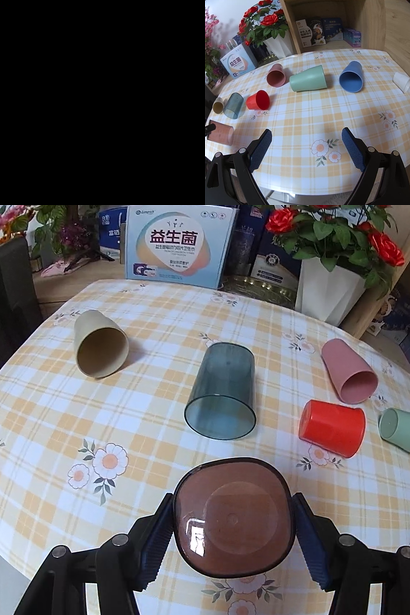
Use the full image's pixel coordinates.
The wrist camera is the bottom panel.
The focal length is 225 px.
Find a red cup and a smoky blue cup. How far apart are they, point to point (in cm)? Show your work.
Red cup: pixel (332, 427), depth: about 22.7 cm
Smoky blue cup: pixel (221, 392), depth: about 18.9 cm
Difference in the image plane: about 12.1 cm
Depth difference = 22.7 - 18.9 = 3.8 cm
Distance = sqrt(difference in the image plane^2 + depth difference^2) = sqrt(12.1^2 + 3.8^2) = 12.7 cm
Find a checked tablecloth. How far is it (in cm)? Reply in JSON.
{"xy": [147, 429], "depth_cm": 22.7}
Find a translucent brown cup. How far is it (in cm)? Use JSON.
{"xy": [234, 517], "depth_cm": 10.5}
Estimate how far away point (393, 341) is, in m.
0.65
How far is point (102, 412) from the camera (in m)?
0.22
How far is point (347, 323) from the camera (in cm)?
45.4
